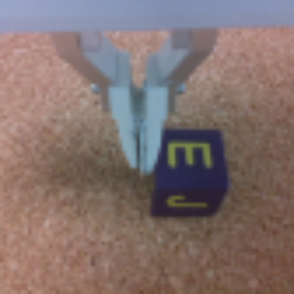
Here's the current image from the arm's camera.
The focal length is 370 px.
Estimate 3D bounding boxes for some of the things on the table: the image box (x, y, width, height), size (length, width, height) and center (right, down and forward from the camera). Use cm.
purple letter cube: [150, 130, 78, 87], [3.4, 3.0, 4.4], [1.9, 1.6, 18.9] cm

